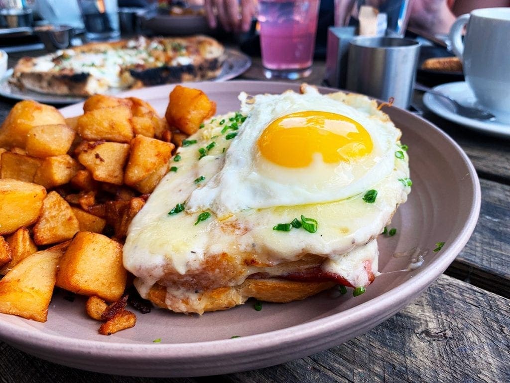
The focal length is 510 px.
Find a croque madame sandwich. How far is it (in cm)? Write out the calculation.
Position in the image: (270, 204)
Edges: (133, 273), (399, 136)
Size in the image = sqrt((399 - 133)**2 + (273 - 136)**2) = 299 px
True size ~ 14.9 cm
Depth = focal length * true size / size in the image = 510 * 14.9 / 299 = 25.4 cm
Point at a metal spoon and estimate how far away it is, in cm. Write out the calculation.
Position in the image: (459, 107)
Edges: (415, 85), (492, 119)
Size in the image = sqrt((492 - 415)**2 + (119 - 85)**2) = 84 px
True size ~ 7.0 cm
Depth = focal length * true size / size in the image = 510 * 7.0 / 84 = 42.5 cm
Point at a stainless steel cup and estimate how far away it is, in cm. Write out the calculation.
Position in the image: (383, 68)
Edges: (348, 57), (415, 78)
Size in the image = sqrt((415 - 348)**2 + (78 - 57)**2) = 70 px
True size ~ 5.9 cm
Depth = focal length * true size / size in the image = 510 * 5.9 / 70 = 43.0 cm
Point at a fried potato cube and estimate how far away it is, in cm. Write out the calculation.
Position in the image: (92, 267)
Edges: (67, 248), (123, 289)
Size in the image = sqrt((123 - 67)**2 + (289 - 248)**2) = 69 px
True size ~ 3.4 cm
Depth = focal length * true size / size in the image = 510 * 3.4 / 69 = 25.1 cm
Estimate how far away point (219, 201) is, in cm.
26.1
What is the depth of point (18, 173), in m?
0.302
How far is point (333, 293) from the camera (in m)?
0.256
